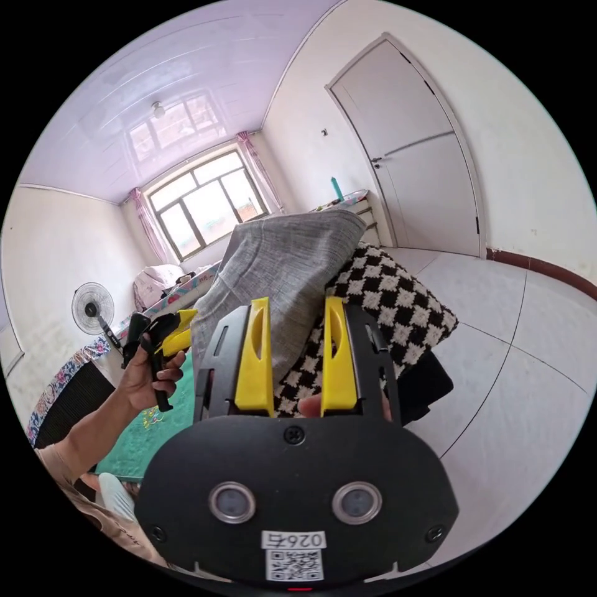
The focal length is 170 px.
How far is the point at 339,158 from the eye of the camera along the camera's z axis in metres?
1.992

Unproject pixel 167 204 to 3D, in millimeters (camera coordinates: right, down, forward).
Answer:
(-3138, -2303, 3012)

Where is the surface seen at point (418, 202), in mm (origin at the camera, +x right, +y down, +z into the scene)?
(1280, -1093, 1472)

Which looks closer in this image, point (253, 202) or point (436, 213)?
point (436, 213)

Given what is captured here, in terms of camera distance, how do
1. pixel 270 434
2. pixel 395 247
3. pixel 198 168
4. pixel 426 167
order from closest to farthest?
pixel 270 434
pixel 426 167
pixel 395 247
pixel 198 168

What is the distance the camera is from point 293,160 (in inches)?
112.07

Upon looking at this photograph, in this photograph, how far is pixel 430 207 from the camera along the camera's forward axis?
1.380m

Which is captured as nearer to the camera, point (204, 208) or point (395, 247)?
point (395, 247)

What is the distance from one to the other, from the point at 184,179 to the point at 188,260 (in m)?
2.005

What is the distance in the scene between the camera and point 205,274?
1725mm

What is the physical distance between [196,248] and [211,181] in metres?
1.633

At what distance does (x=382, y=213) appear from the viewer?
201.1cm

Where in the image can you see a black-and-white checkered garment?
[392,305]

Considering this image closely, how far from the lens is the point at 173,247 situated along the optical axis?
11.081 feet

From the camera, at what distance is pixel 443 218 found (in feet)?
4.316

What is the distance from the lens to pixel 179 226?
3295 millimetres

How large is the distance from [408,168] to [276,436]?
2.234 m

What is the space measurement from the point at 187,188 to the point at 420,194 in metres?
4.529

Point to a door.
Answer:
[423,155]

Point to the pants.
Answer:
(280, 273)

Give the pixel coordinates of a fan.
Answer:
(92, 308)
